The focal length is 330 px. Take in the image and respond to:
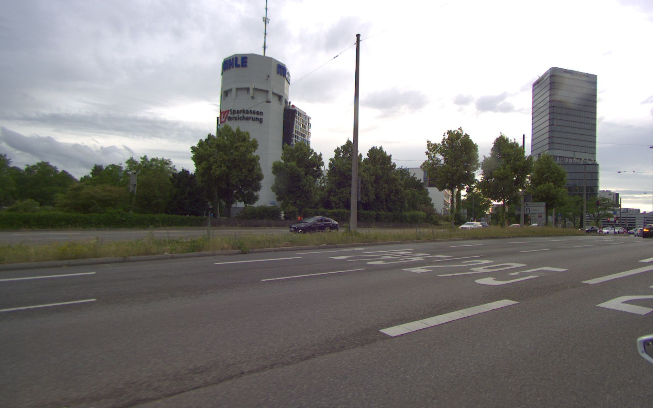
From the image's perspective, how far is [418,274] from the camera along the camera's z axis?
8148mm

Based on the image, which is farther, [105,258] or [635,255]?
[635,255]

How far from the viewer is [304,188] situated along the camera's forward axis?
41.8 meters

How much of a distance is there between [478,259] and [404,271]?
370 cm

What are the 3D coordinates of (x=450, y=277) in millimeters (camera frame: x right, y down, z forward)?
(2851, 1603, 7879)

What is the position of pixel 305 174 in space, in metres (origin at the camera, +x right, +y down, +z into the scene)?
(-3.00, -4.01, 43.78)

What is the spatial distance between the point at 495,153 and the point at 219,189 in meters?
30.2

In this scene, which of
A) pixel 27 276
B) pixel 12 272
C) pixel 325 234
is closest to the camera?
pixel 27 276

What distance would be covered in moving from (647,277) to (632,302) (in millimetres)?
3258

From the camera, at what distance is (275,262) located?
1027 cm

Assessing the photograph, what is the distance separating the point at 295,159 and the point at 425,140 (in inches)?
809

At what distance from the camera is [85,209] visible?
28621 millimetres

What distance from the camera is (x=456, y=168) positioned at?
25564 mm

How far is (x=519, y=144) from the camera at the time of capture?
33426 mm

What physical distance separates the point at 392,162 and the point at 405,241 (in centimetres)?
3906

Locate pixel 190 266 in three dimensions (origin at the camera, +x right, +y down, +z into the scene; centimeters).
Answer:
(-390, 163, 944)

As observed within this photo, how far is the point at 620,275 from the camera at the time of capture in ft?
26.4

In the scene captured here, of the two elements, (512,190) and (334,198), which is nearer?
(512,190)

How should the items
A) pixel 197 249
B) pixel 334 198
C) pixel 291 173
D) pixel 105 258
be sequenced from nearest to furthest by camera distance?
pixel 105 258 → pixel 197 249 → pixel 291 173 → pixel 334 198

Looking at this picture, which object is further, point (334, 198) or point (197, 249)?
point (334, 198)

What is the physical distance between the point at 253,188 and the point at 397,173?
28.5 metres

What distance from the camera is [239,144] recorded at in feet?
119

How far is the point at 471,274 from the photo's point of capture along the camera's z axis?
803cm
